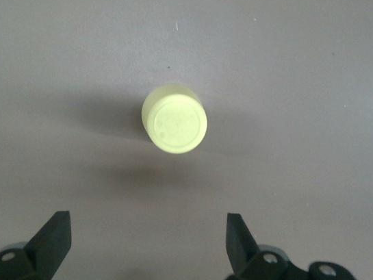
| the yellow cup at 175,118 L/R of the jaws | right |
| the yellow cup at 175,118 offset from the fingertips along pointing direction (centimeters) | 9 |
